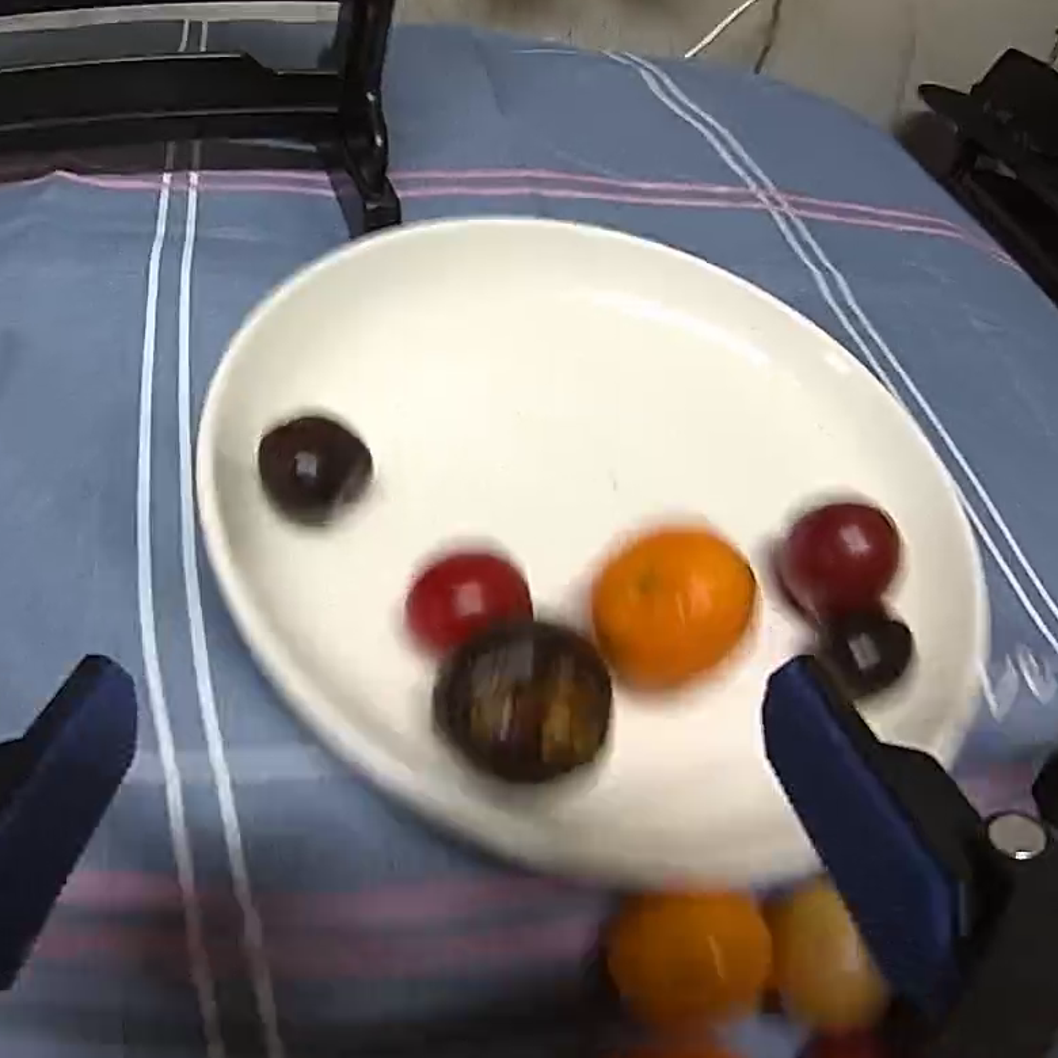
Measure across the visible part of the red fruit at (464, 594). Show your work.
Real span ≈ 3.1 cm
Endpoints: (405, 621), (518, 571)
Span in the image = √((518 - 405)² + (621 - 571)²) = 124 px
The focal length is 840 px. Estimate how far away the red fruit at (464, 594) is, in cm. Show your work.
Depth = focal length × real span / span in the image = 840 × 3.1 / 124 = 21.0 cm
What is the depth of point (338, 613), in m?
0.218
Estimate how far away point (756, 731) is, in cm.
21.4
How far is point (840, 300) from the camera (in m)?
0.371
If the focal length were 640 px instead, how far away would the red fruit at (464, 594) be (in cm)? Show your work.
Depth = focal length × real span / span in the image = 640 × 3.1 / 124 = 16.0 cm
